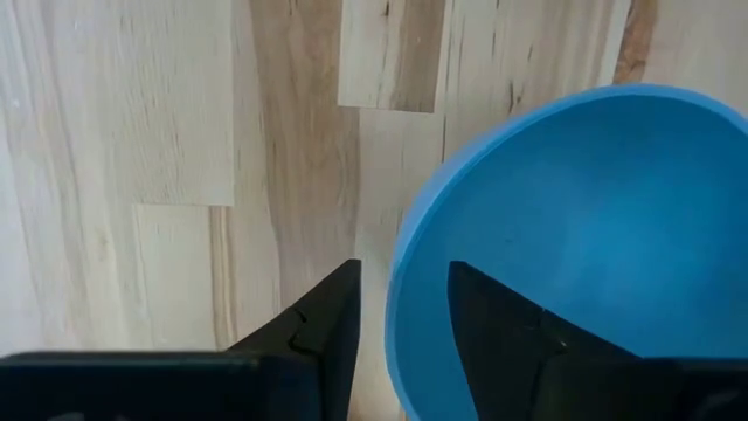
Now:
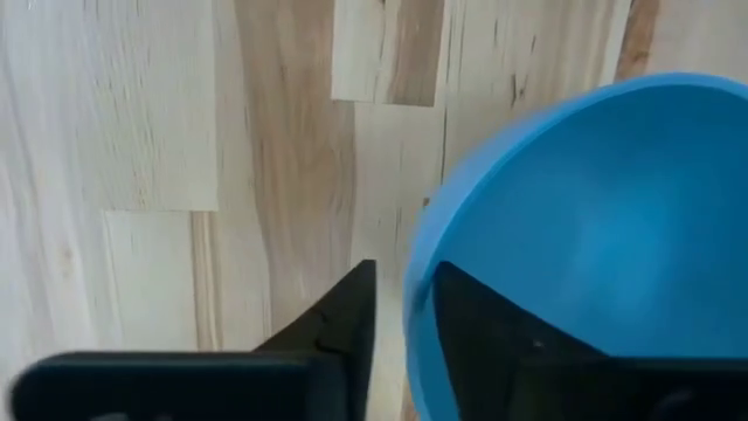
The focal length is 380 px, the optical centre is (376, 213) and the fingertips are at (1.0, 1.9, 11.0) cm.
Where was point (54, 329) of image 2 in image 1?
[90, 307]
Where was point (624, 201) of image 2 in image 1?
[611, 205]
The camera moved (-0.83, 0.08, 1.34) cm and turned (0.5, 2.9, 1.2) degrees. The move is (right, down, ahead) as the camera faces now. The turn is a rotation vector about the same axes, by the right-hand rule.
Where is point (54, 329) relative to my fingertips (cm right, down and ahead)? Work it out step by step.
Same point in image 1: (90, 307)
Lens distortion: small
Corrected for the turn = (90, 307) rotated by (-0.5, -2.9, -1.2) degrees = (60, 321)
Shift in y = 321 - 329 = -8 px, too small to triangulate
Depth ≈ 15.7 cm
Right of the camera ≈ -13.5 cm
Down from the camera ≈ 4.8 cm
From the fingertips = (right, down, depth) - fingertips = (-13.5, 4.8, 15.7) - (1.0, 1.9, 11.0) = (-14.5, 2.9, 4.7) cm
Between the fingers? no
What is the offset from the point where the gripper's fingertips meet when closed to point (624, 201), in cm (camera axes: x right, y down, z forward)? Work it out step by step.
Same point in image 1: (611, 205)
Lens distortion: small
Corrected for the turn = (611, 205) rotated by (-0.5, -2.9, -1.2) degrees = (585, 204)
Shift in x = 585 - 624 = -39 px
Pixels from centre = 585 - 376 = 209 px
Depth = (focal length · move right - pixels from centre · move ahead) / shift = (380 · (-0.83) - 209 · 1.34) / (-39) = (-315.4 - 280.06) / (-39) = -595.46 / (-39) = 15.3 cm
Right of the camera = (x - centre x) · depth / focal length = (624 - 376) · 15.3 / 380 = 10.0 cm
Down from the camera = (y - centre y) · depth / focal length = (201 - 213) · 15.3 / 380 = -0.5 cm
From the fingertips = (right, down, depth) - fingertips = (10.0, -0.5, 15.3) - (1.0, 1.9, 11.0) = (9.0, -2.4, 4.3) cm
Between the fingers? no
